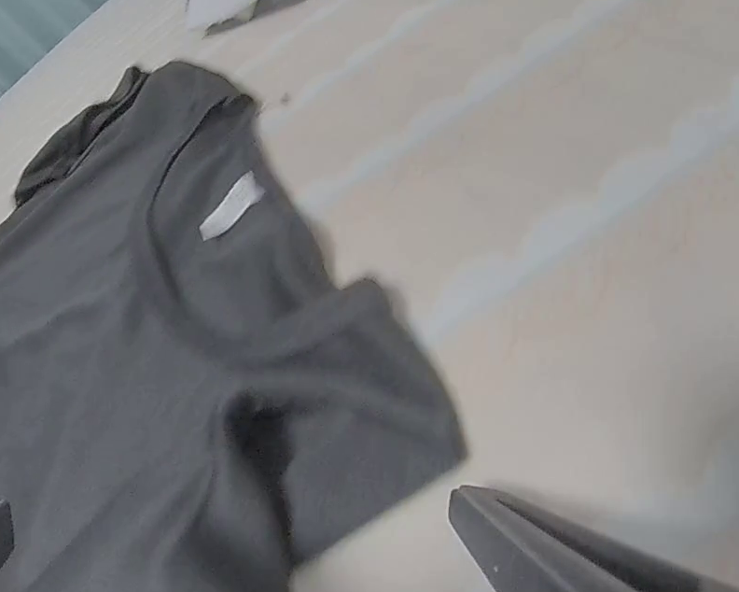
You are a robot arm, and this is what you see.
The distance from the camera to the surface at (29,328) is 8.8 in.
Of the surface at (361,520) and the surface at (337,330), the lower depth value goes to the surface at (361,520).
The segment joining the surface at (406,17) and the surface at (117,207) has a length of 7.7 in.
